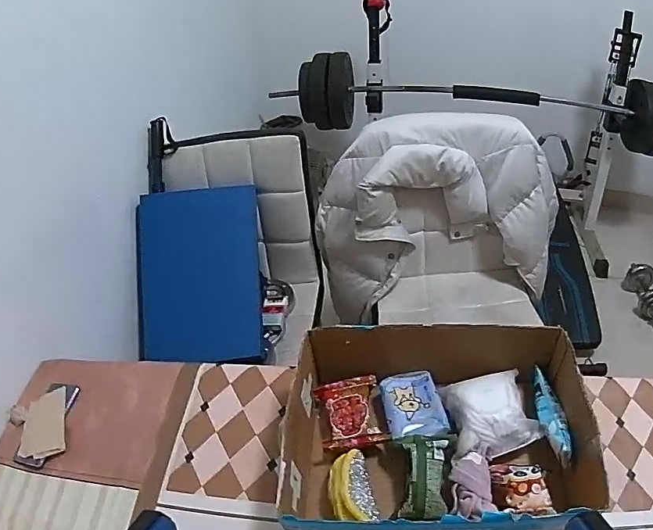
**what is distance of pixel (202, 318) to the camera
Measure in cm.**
It's about 108 centimeters away.

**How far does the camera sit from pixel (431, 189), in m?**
About 1.10 meters from the camera.

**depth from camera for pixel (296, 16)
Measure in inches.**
72 inches from the camera.

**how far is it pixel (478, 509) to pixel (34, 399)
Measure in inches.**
roughly 28 inches

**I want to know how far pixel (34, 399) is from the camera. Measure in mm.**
It's 687 millimeters away.

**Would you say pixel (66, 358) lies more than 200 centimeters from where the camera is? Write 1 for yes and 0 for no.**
0

